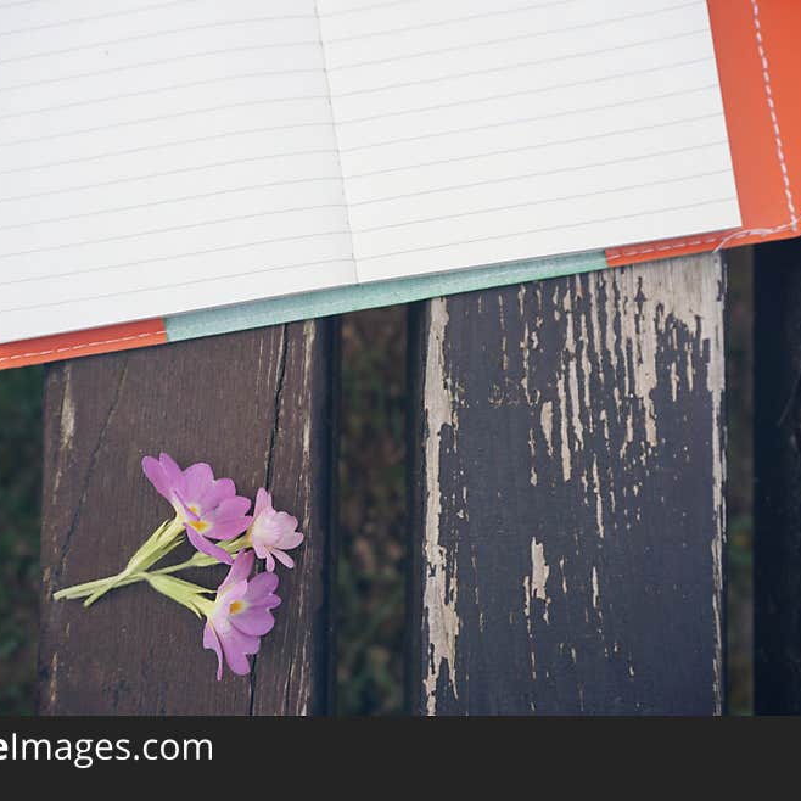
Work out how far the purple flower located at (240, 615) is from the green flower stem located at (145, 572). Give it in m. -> 0.025 meters or so.
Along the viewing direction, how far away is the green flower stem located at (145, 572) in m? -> I'd say 0.271 meters.
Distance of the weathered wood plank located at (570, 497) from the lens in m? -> 0.275 meters, roughly.
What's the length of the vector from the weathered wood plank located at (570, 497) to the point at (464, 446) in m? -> Best guess: 0.028 meters.
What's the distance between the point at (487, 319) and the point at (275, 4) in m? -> Roughly 0.090 meters in a straight line.
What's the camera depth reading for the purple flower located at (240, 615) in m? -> It's about 0.266 meters away.
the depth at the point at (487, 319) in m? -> Approximately 0.276 meters.
